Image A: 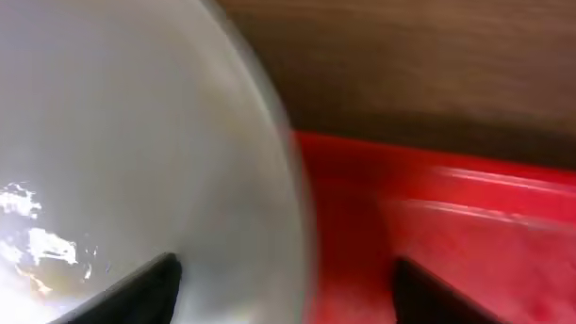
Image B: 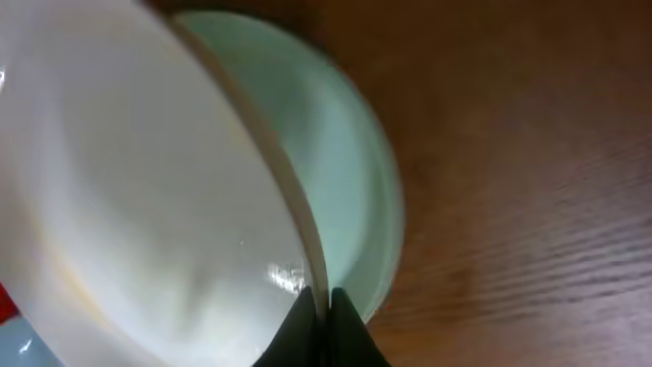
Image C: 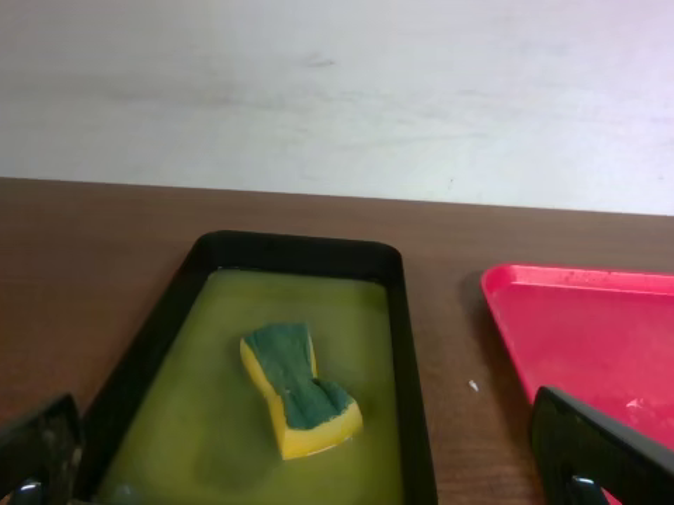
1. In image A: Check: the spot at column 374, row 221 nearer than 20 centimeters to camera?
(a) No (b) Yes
(b) Yes
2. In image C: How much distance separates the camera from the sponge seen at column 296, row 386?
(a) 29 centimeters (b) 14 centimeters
(a) 29 centimeters
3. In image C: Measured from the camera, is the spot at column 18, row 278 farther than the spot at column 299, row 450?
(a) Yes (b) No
(a) Yes
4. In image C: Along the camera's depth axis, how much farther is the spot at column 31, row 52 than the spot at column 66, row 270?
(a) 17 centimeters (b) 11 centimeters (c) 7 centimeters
(b) 11 centimeters
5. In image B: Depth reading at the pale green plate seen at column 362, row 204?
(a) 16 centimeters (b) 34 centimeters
(a) 16 centimeters
